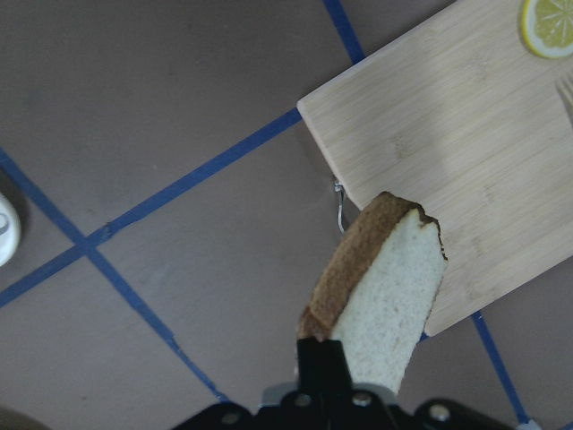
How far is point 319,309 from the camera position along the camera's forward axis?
0.158 meters

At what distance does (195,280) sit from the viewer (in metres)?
0.328

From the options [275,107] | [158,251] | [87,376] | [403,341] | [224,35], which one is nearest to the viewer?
[403,341]

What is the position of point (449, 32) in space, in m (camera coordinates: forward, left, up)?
(0.276, -0.106, 0.120)

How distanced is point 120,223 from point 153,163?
5.2 centimetres

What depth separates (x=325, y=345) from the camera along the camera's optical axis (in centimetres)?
15.0

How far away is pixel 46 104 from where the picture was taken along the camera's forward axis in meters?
0.264

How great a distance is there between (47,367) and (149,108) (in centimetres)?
22.9

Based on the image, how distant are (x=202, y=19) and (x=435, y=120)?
0.172 meters

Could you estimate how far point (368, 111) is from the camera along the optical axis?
0.286 metres

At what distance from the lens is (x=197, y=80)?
0.274m

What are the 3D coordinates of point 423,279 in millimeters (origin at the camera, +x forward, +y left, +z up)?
(188, -60, -31)

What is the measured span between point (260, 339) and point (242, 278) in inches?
2.53

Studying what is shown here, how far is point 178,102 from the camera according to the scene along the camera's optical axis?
0.909 feet

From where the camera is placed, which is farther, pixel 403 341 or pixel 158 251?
pixel 158 251

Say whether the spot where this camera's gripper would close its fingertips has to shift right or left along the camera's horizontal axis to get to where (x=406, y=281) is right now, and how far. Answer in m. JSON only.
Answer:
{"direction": "right", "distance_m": 0.039}

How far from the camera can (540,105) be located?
30.6 cm

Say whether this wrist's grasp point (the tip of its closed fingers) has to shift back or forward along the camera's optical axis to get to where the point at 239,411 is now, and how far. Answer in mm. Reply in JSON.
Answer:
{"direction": "back", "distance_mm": 53}

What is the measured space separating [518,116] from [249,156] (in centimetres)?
20.1

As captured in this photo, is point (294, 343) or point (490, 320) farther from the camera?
point (490, 320)

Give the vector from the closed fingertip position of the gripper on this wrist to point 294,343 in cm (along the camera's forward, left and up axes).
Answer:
(20.7, 0.9, -5.6)

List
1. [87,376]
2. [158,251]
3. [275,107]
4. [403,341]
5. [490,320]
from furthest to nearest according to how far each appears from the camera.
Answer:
[490,320] > [87,376] > [158,251] > [275,107] > [403,341]

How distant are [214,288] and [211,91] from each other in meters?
0.152

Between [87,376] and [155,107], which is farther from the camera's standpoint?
[87,376]

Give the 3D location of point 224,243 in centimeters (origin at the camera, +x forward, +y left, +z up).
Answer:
(32.0, 5.2, -2.4)

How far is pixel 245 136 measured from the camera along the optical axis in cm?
29.3

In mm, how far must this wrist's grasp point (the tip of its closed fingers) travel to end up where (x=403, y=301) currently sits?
47
